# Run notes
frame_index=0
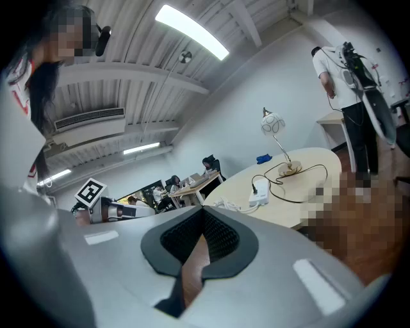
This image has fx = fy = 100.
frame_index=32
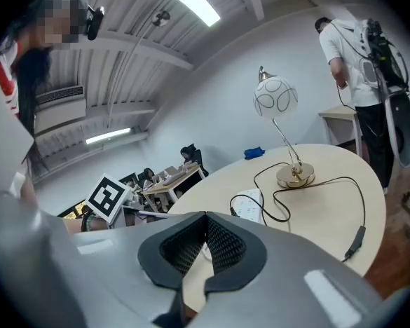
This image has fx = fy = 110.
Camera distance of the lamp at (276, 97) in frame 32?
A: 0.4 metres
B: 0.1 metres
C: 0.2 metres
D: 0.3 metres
C
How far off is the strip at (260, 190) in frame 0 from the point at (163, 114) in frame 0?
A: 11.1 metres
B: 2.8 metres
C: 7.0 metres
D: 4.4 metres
B
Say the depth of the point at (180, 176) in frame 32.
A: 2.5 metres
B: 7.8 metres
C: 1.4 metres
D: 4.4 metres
C
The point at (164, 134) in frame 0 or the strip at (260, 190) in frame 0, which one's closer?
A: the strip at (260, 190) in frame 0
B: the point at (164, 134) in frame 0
A
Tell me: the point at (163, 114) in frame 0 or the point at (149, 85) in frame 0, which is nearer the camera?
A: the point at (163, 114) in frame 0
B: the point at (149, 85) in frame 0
B
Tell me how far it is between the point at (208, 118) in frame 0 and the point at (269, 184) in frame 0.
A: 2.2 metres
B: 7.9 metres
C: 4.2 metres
A
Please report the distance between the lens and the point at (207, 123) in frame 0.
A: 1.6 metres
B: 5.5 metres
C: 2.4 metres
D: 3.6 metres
C
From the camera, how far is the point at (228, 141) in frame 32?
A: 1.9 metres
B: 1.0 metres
A
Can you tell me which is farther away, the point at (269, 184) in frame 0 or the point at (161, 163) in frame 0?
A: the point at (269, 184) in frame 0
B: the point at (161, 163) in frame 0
B
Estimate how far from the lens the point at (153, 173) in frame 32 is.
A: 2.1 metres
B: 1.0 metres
A
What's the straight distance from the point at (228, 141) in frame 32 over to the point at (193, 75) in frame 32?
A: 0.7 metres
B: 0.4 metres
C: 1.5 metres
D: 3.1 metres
C
